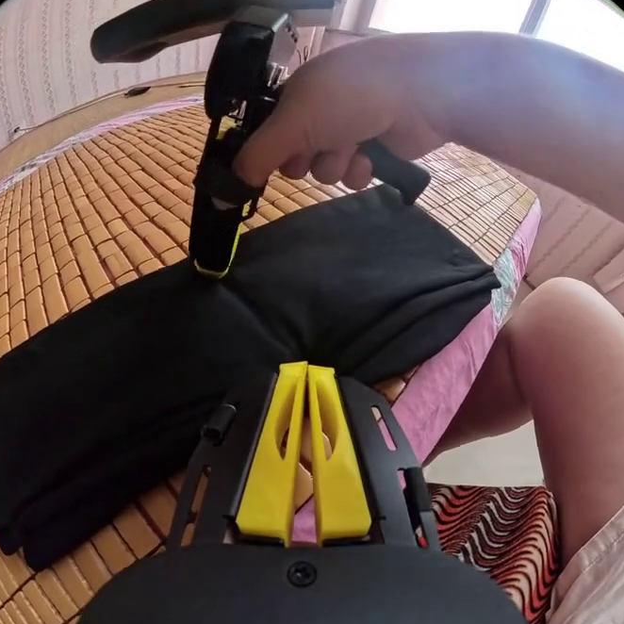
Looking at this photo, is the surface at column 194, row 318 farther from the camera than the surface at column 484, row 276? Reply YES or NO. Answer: NO
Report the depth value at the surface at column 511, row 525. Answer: Roughly 165mm
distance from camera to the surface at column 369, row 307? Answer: Roughly 230mm
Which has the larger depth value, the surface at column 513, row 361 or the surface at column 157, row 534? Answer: The surface at column 513, row 361
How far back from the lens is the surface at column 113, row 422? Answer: Roughly 140mm
